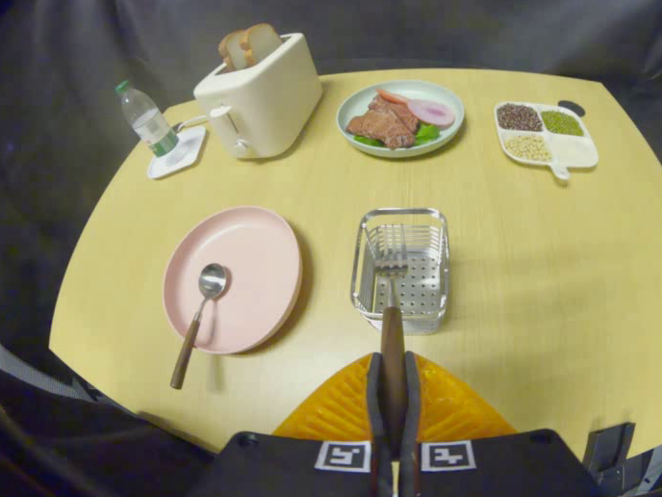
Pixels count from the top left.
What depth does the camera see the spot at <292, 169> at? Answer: Maybe 49.0 centimetres.
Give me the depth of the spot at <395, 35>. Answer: Estimated at 54.9 centimetres.
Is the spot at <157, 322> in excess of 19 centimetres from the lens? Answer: yes
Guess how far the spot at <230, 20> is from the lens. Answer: The depth is 57.1 centimetres.
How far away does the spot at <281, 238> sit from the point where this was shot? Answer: I'd estimate 40.7 centimetres.
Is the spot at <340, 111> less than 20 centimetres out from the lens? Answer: no
